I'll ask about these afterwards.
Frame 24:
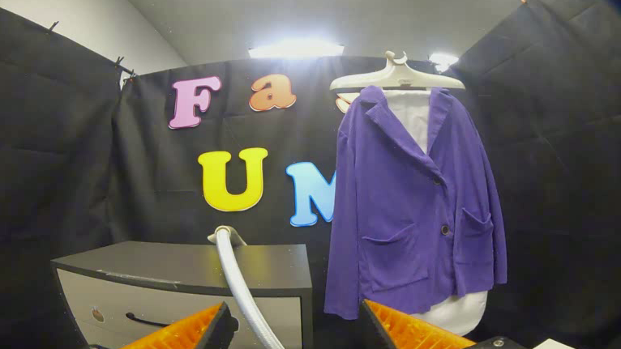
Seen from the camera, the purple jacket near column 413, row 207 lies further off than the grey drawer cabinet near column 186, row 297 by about 23.5 cm.
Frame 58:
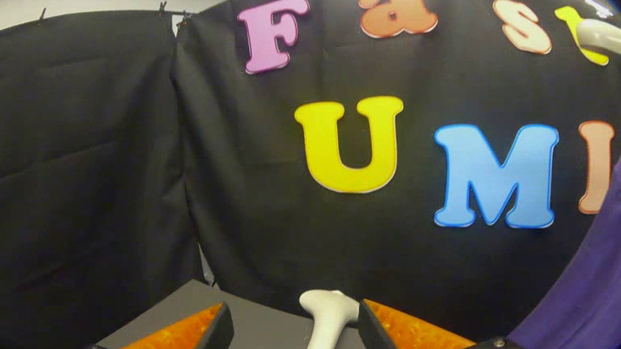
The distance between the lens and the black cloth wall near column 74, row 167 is 57.9 cm.
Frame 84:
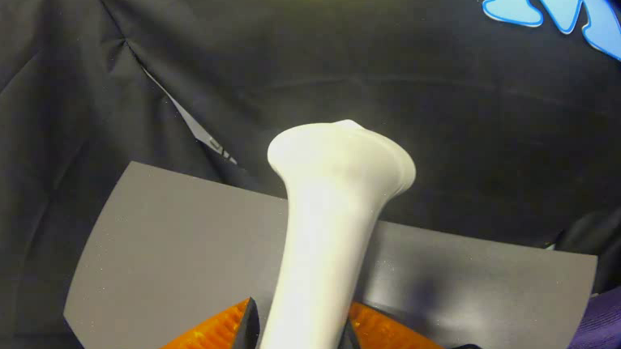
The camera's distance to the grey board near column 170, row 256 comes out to 22.0 cm.
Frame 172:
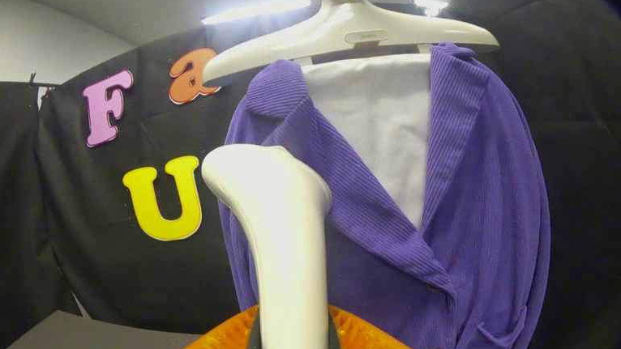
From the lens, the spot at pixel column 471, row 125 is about 21.4 cm away.
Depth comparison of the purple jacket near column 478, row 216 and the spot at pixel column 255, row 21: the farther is the spot at pixel column 255, row 21.
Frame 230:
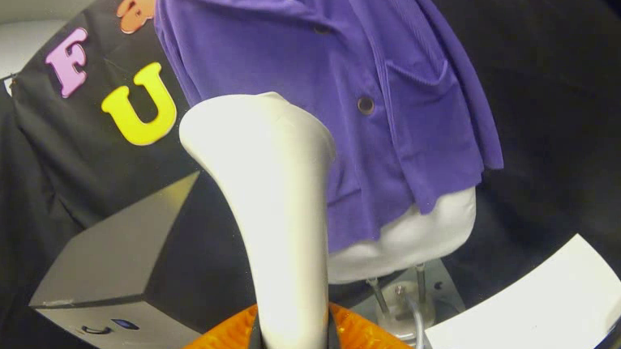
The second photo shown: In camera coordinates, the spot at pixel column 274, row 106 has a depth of 80.4 cm.
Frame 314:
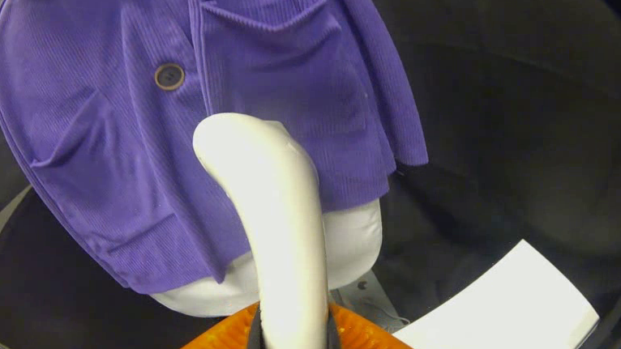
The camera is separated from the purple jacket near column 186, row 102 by 17.8 cm.
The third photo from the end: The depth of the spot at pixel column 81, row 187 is 73.3 cm.
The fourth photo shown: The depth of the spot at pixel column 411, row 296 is 22.5 cm.
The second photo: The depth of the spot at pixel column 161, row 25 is 78.6 cm.
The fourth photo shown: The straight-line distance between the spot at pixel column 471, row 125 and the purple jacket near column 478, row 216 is 10.0 cm.
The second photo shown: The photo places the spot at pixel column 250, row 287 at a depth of 96.9 cm.
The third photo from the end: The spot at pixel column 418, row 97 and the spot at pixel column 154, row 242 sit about 92.8 cm from each other.
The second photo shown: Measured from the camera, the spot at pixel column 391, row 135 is 71.4 cm away.
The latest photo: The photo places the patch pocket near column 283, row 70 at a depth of 18.8 cm.
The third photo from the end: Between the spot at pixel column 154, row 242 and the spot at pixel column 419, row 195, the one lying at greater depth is the spot at pixel column 154, row 242.
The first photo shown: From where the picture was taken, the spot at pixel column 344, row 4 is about 208.1 cm away.
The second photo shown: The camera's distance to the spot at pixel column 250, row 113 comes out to 82.0 cm.
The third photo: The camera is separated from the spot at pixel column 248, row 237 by 20.6 cm.
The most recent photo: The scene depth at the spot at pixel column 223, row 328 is 10.1 cm.
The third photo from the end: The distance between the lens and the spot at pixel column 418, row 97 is 24.2 cm.
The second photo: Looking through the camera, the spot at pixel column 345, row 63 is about 72.1 cm away.
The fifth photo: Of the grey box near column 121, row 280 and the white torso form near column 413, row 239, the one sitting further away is the white torso form.
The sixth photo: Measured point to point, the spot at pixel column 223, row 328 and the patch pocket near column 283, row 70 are 19.7 cm apart.
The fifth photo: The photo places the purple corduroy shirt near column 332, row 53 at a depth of 30.6 cm.
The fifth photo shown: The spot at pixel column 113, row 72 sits 75.7 cm from the camera.
